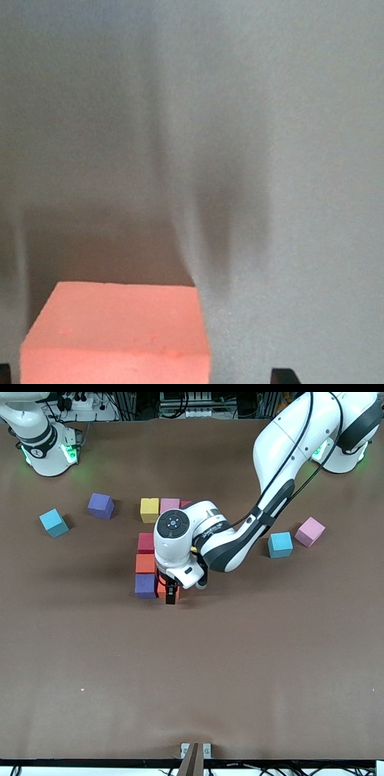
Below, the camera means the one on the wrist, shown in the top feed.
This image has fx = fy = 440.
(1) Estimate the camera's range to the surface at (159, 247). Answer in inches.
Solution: ~7.4 inches
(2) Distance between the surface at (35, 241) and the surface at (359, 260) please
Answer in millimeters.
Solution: ~143 millimeters
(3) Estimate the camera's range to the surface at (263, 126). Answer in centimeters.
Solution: ~18.6 centimeters
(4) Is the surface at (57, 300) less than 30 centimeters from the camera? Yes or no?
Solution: yes
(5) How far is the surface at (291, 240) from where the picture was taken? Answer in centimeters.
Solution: ~19.5 centimeters
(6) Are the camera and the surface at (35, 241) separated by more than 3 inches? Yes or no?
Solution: yes
